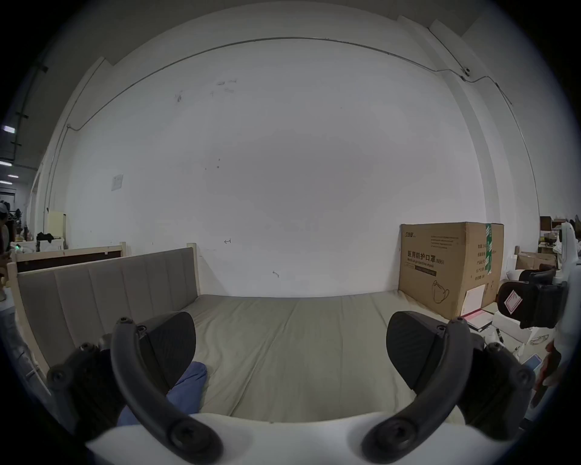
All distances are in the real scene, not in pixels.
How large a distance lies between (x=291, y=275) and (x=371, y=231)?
0.630 meters

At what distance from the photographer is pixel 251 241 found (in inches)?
44.74

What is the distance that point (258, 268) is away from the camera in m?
1.137

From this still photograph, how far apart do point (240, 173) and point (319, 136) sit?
2.076 ft

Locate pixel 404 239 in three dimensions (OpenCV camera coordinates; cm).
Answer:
(83.1, 4.1, 108.1)

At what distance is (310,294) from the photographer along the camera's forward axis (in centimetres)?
113.0

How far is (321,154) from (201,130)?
39.33 inches

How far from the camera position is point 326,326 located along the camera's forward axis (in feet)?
2.360

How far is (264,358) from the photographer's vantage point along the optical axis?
19.64 inches

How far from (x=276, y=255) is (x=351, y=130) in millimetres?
1089

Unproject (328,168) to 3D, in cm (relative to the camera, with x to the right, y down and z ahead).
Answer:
(26.4, -44.9, 112.4)

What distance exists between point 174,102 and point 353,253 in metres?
2.175

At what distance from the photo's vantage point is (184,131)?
3.716 feet

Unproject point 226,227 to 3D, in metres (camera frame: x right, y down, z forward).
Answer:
(-0.445, -0.043, 1.138)

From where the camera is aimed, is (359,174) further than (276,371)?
Yes

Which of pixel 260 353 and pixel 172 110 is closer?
pixel 260 353

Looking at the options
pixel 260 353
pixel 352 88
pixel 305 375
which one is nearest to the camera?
pixel 305 375

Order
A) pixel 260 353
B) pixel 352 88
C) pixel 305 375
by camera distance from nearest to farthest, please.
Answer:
pixel 305 375, pixel 260 353, pixel 352 88

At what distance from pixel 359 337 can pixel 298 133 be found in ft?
4.244

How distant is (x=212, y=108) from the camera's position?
112.7cm

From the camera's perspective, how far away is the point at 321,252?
113.0cm

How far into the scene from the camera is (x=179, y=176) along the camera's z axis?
3.731 feet

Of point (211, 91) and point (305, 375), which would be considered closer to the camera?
point (305, 375)
